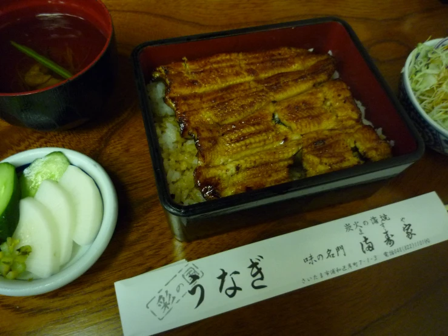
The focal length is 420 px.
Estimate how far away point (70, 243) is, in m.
0.239
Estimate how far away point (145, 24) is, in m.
0.363
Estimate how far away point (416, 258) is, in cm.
27.3
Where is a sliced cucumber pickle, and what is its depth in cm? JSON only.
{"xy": [42, 172], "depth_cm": 25.7}
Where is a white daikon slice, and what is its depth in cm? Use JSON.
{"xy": [59, 215], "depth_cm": 24.3}
